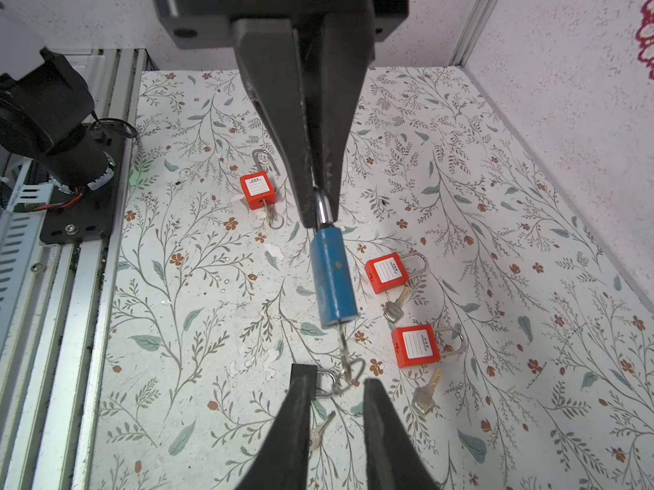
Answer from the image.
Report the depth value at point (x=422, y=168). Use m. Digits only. 0.48
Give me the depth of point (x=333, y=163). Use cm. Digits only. 12
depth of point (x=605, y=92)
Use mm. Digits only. 433
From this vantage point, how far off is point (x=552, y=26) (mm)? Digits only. 489
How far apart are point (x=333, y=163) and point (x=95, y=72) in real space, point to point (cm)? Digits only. 62
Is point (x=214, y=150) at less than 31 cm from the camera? nope
